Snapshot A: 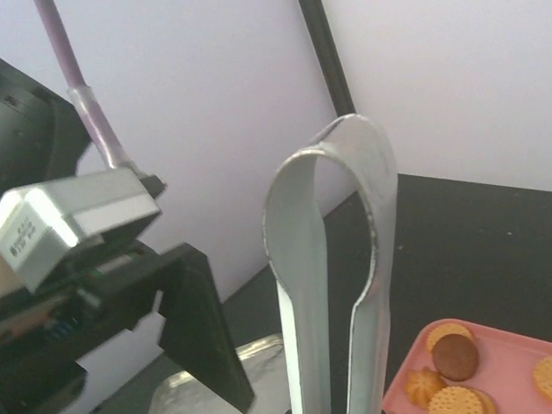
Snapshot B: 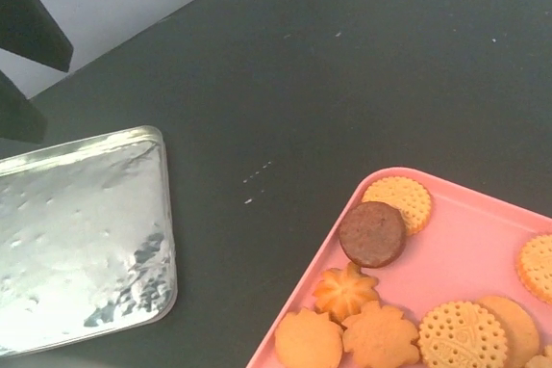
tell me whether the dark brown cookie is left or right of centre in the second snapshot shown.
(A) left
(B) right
(B) right
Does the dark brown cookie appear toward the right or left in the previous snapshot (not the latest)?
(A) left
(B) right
(B) right
